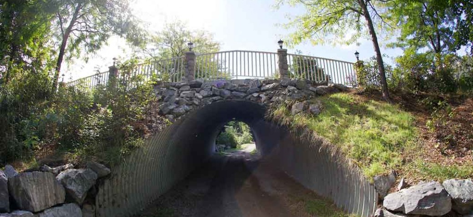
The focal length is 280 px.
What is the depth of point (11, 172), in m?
5.074
